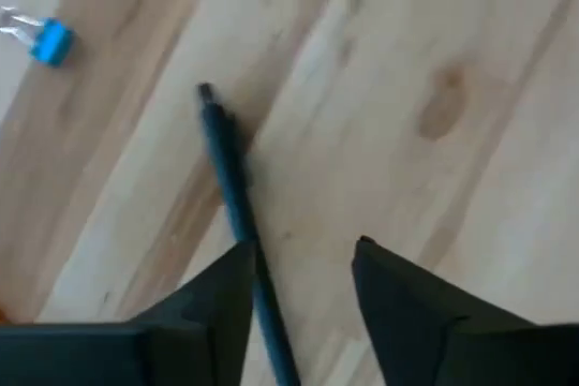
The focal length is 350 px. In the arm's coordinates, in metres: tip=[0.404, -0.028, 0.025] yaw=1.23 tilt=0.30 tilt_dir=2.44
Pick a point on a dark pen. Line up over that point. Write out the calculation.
Dark pen: pixel (238, 209)
Spot straight below the gripper: (294, 236)
Error right in the picture: about -0.023 m
Error up in the picture: about 0.011 m
Picture right, in the arm's axes = (cos(yaw), sin(yaw)) = (cos(1.23), sin(1.23)) = (0.334, 0.942)
Picture up, in the arm's axes = (-sin(yaw), cos(yaw)) = (-0.942, 0.334)
Move = error right * picture right + error up * picture up = -0.023 * (0.334, 0.942) + 0.011 * (-0.942, 0.334) = (-0.018, -0.018) m
New position = tip + move = (0.404, -0.028) + (-0.018, -0.018) = (0.386, -0.046) m
Distance to move = sqrt((-0.018)^2 + (-0.018)^2) = 0.025 m
Lined up to begin with (within 0.02 m)? 0.025 >= 0.02, so no
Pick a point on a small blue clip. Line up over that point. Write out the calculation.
Small blue clip: pixel (48, 40)
Spot straight below the gripper: (294, 236)
Error right in the picture: about -0.089 m
Error up in the picture: about 0.074 m
Picture right, in the arm's axes = (cos(yaw), sin(yaw)) = (cos(1.23), sin(1.23)) = (0.334, 0.942)
Picture up, in the arm's axes = (-sin(yaw), cos(yaw)) = (-0.942, 0.334)
Move = error right * picture right + error up * picture up = -0.089 * (0.334, 0.942) + 0.074 * (-0.942, 0.334) = (-0.099, -0.059) m
New position = tip + move = (0.404, -0.028) + (-0.099, -0.059) = (0.305, -0.087) m
Distance to move = sqrt((-0.099)^2 + (-0.059)^2) = 0.115 m
Lined up to begin with (within 0.02 m)? 0.115 >= 0.02, so no
